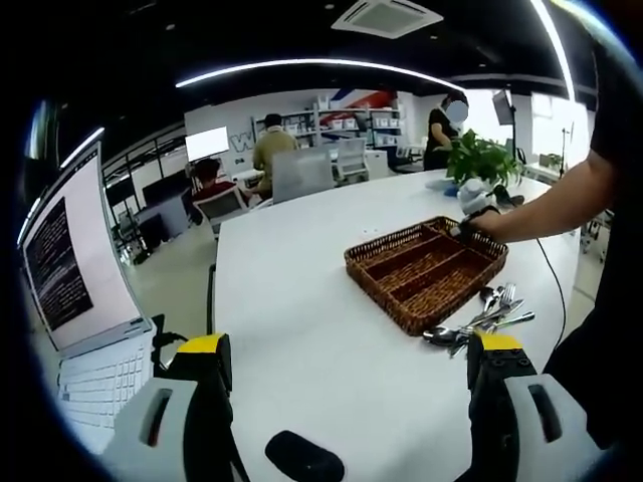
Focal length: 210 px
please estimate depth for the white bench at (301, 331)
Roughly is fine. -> 1 ft
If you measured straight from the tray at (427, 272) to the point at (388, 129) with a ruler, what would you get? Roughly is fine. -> 21 ft
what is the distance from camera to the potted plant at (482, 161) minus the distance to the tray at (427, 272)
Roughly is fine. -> 1 ft
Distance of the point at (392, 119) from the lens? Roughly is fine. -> 19 ft
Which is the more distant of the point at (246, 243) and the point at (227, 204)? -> the point at (227, 204)
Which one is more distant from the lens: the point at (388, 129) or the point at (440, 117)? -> the point at (388, 129)
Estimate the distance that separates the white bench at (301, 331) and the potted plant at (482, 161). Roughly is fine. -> 3 ft
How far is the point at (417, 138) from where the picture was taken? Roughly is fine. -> 20 ft
